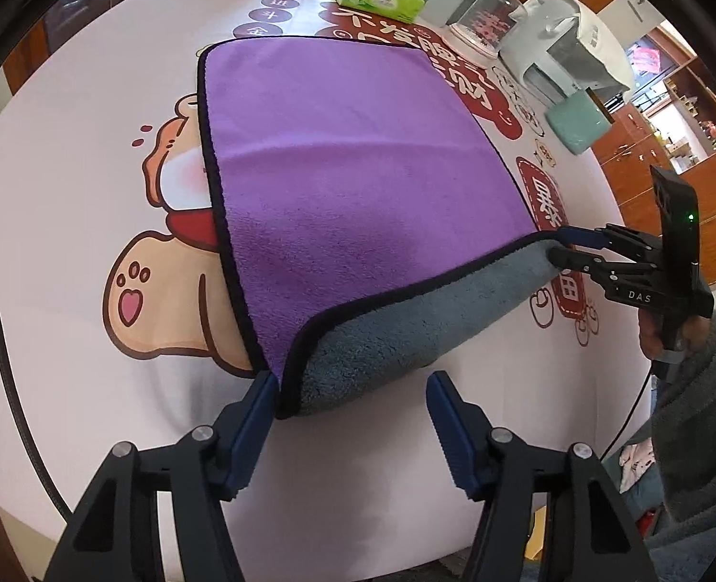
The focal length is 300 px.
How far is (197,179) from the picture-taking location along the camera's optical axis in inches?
5.91

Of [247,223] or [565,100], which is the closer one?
[247,223]

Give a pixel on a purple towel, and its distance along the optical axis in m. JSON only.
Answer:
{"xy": [351, 169], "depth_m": 0.188}

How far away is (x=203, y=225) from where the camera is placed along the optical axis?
0.145 m

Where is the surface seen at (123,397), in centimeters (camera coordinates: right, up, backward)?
(-11.6, -5.2, -10.4)

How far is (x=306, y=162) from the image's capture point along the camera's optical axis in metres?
0.176

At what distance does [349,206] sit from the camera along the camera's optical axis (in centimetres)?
17.8

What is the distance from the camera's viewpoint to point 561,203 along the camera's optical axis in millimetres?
328

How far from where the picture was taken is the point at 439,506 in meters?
0.150

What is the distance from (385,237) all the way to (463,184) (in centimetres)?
10.6

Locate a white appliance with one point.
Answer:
(571, 49)

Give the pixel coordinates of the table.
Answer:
(65,216)

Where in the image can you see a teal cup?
[577, 121]

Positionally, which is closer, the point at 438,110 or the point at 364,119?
the point at 364,119

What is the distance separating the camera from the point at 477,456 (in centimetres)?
6.3

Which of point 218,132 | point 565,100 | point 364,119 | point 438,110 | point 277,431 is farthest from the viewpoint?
point 565,100

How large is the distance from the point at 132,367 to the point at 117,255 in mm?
62

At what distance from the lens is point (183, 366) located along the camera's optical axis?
12.2cm

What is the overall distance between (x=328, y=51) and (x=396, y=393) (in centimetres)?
31.6

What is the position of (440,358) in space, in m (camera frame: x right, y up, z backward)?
(0.053, -0.042, -0.178)

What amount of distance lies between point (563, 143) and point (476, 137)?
0.367 metres
